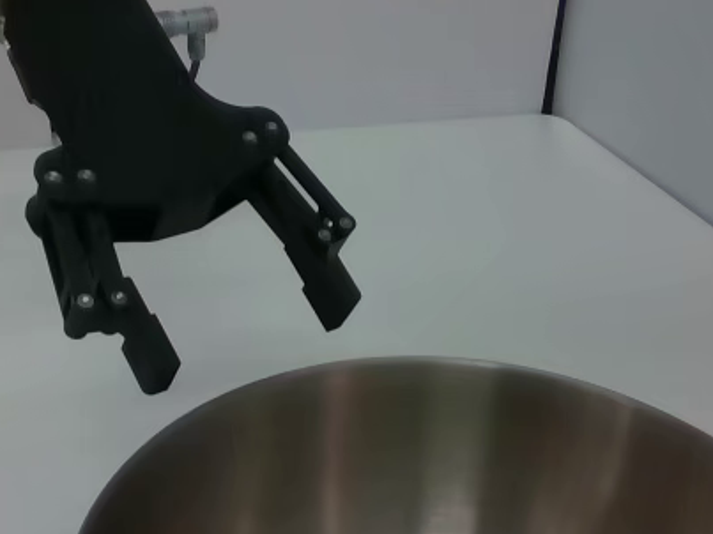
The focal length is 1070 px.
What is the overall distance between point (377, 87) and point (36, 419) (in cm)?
46.5

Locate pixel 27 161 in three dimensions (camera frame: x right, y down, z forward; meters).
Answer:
(-0.241, -0.077, 0.782)

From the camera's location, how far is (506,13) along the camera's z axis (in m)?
0.883

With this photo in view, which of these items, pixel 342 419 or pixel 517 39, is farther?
pixel 517 39

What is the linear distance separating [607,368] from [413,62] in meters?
0.391

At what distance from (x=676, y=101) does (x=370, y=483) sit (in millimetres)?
449

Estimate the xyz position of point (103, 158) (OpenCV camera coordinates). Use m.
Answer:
(-0.080, -0.034, 0.337)

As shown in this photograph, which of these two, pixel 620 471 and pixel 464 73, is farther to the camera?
pixel 464 73

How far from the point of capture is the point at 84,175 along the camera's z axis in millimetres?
334

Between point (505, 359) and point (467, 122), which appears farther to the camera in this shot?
point (467, 122)

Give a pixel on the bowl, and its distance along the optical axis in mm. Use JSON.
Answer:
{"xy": [570, 487], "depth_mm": 393}

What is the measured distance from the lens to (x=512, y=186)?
78.0cm

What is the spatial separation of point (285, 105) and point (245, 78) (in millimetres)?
40

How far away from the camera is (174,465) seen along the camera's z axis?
36.8 centimetres

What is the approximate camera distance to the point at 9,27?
14.30 inches

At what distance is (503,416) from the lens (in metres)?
0.406

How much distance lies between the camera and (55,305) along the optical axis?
23.59 inches

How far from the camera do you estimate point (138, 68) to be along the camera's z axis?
1.163ft
